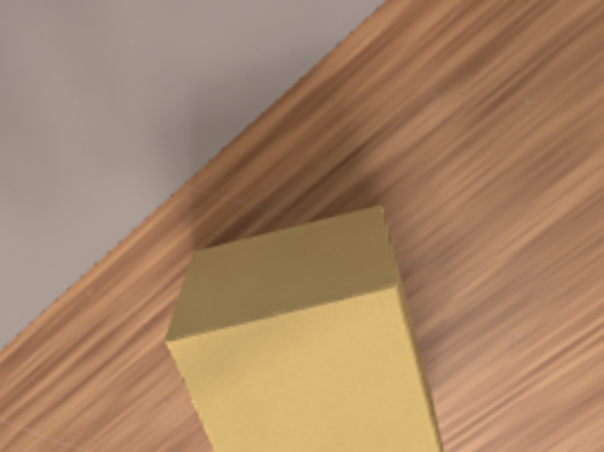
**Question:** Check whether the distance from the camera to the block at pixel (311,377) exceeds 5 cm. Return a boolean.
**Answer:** true

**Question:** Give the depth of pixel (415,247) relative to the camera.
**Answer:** Its depth is about 15.1 cm.

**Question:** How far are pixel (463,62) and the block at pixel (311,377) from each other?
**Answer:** Around 6.2 cm, point to point.

